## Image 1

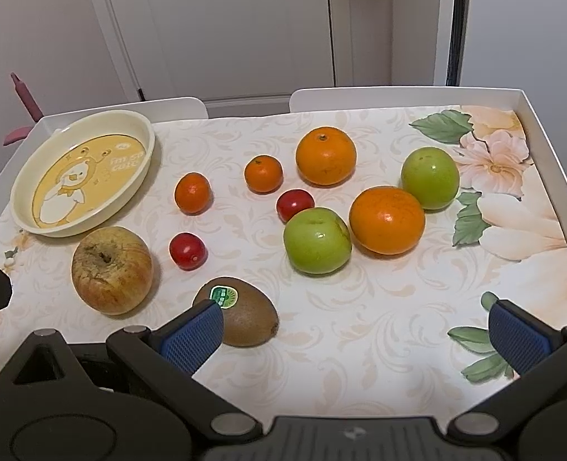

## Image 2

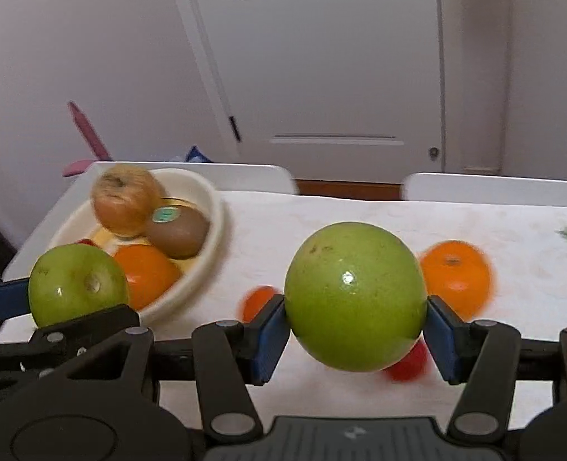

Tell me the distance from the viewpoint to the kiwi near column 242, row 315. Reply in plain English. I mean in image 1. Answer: By my estimate, the kiwi near column 242, row 315 is 29.1 cm from the camera.
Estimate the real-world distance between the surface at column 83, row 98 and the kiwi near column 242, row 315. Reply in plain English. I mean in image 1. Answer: As the crow flies, the surface at column 83, row 98 to the kiwi near column 242, row 315 is 128.6 cm.
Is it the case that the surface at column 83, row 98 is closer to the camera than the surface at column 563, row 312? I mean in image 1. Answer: no
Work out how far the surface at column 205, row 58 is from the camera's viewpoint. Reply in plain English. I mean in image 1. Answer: Relative to the camera, the surface at column 205, row 58 sits at a depth of 137.2 cm.
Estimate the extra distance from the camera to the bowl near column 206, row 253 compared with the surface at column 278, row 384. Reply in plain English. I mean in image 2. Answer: How much farther the bowl near column 206, row 253 is than the surface at column 278, row 384 from the camera: 5.8 cm.
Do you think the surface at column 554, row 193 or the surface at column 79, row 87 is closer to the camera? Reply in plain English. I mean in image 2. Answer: Comparing the surface at column 554, row 193 and the surface at column 79, row 87, the smaller distance from the camera belongs to the surface at column 554, row 193.
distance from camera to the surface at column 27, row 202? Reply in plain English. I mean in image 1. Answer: Relative to the camera, the surface at column 27, row 202 sits at a depth of 44.2 cm.
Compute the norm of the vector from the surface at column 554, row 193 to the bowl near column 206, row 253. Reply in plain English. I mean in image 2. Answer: As the crow flies, the surface at column 554, row 193 to the bowl near column 206, row 253 is 29.1 cm.
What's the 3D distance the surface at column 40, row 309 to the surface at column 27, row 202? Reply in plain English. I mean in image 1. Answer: As the crow flies, the surface at column 40, row 309 to the surface at column 27, row 202 is 15.6 cm.
